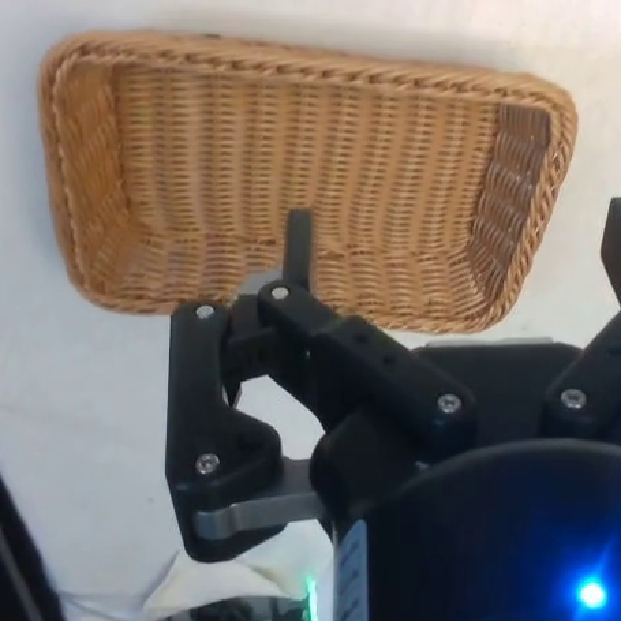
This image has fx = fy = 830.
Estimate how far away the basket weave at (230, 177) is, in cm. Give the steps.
True span ≈ 29.7 cm
Edge pixels: (47, 165), (554, 200)
Span in the image = √((554 − 47)² + (200 − 165)²) = 508 px
Distance from the camera = focal length × true span / span in the image = 830 × 29.7 / 508 = 48.5 cm
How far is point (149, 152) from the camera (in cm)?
52.2
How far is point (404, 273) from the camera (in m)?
0.592
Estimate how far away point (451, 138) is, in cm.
53.4
